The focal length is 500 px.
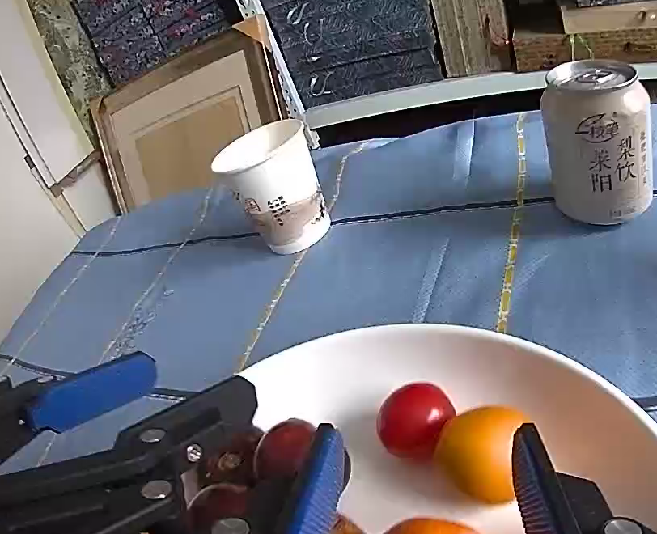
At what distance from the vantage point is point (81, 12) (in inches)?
51.94

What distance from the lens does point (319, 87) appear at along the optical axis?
1.246 meters

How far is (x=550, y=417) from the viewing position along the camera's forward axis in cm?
17.0

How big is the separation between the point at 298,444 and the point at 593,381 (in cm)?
11.6

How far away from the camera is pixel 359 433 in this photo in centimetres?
21.7

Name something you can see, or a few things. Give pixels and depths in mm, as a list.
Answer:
- yellow-orange fruit (480, 452): 157 mm
- drink can (601, 145): 233 mm
- paper cup (277, 197): 348 mm
- white plate (589, 392): 159 mm

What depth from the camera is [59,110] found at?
1334mm

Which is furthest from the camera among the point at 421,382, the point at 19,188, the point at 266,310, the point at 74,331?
the point at 19,188

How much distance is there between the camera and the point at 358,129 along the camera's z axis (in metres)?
1.309

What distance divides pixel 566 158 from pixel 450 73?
96.9 centimetres

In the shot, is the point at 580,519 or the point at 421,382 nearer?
the point at 580,519

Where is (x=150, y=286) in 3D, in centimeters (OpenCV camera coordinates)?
(-16.3, 1.5, 43.6)

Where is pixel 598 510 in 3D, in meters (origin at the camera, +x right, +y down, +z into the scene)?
(0.047, 0.044, 0.072)

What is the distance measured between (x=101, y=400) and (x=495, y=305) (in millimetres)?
199

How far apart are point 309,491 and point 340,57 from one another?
121.9cm

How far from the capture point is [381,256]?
331 mm

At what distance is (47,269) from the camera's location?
51.69 inches

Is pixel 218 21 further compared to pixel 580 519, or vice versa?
pixel 218 21
